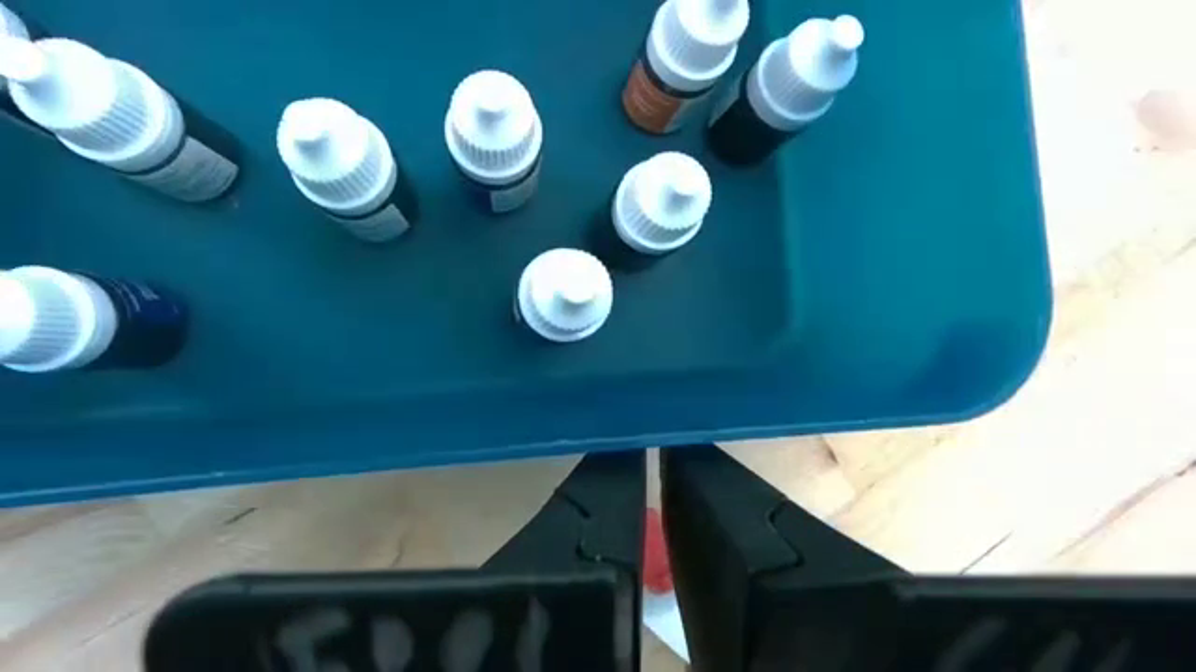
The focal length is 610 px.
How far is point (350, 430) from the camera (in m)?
0.12
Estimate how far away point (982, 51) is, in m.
0.10
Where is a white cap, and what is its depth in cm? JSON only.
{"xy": [567, 292], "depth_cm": 10.4}
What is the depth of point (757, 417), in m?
0.10
